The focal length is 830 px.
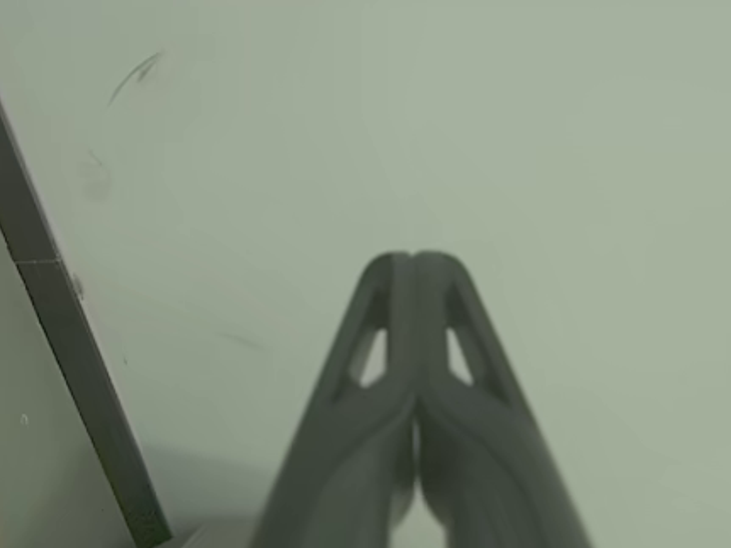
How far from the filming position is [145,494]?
35.82 inches

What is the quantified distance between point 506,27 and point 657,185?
6.49 inches

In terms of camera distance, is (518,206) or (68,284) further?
(68,284)

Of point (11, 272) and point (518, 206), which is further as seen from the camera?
point (11, 272)

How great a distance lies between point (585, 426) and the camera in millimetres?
739

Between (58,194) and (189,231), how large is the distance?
0.381 ft

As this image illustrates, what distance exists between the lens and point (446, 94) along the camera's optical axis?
1.942ft

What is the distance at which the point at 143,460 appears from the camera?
888 millimetres

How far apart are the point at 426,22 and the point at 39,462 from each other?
518mm

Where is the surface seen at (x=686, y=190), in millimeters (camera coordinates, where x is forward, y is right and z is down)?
(595, 238, -61)

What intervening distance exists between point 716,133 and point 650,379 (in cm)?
22.8

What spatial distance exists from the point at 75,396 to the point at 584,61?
1.877ft

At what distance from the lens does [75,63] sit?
0.64m

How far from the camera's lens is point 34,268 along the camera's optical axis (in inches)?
29.62

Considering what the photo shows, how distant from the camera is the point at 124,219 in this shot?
72.0 centimetres

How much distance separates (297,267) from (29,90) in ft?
0.84

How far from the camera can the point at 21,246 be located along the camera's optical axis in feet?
2.43

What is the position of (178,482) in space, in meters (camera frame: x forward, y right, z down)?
(0.898, -0.187, 0.210)

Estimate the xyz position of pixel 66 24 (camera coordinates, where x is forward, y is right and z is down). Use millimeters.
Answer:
(624, -225, -189)

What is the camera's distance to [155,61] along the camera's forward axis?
0.63m
